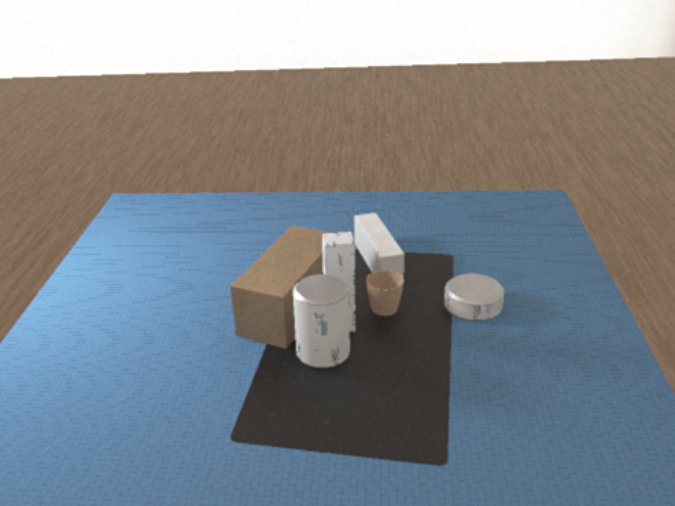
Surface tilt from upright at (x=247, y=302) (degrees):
0
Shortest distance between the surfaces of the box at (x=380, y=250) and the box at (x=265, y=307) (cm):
6
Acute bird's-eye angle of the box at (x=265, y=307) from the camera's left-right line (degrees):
67
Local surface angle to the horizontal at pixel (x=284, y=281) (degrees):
1
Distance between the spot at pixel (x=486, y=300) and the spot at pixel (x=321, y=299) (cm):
27
